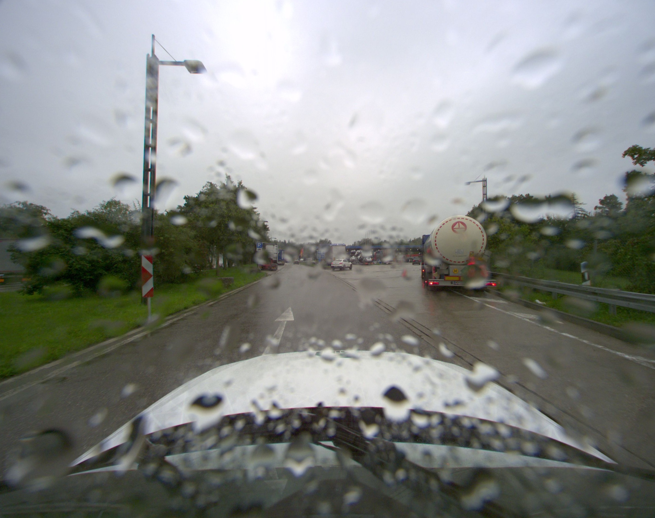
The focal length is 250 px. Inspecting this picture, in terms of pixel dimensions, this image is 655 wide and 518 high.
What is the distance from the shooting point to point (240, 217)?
19.2 metres

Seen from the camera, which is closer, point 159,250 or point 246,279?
point 159,250

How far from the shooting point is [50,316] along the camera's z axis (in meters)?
6.50

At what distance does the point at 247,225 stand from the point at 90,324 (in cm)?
1596

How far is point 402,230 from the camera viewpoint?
10.7 metres

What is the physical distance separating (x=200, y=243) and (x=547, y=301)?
17.7 meters

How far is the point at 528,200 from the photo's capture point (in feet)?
143

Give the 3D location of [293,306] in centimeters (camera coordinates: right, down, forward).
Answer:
(-131, 161, 820)

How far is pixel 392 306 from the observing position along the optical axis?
787 centimetres

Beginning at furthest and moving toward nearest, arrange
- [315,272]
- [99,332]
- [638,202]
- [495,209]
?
[315,272] > [495,209] > [638,202] > [99,332]

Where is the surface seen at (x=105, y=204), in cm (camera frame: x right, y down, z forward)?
(-1111, -258, 1200)

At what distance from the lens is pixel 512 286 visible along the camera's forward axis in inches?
439

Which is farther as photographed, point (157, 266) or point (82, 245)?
point (82, 245)

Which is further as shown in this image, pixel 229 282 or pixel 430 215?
pixel 229 282

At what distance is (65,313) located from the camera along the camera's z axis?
699 centimetres

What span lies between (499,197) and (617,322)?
40.5 metres

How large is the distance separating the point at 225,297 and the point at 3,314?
6.05m

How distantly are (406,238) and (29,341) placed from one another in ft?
35.8

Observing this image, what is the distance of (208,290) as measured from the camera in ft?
38.3

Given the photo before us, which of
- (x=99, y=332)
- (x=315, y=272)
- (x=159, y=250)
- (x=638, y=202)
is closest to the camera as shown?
(x=99, y=332)

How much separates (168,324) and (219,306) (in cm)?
238

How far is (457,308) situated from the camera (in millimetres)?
7391

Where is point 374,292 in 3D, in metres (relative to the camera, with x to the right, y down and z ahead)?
(1.95, 1.56, 11.27)
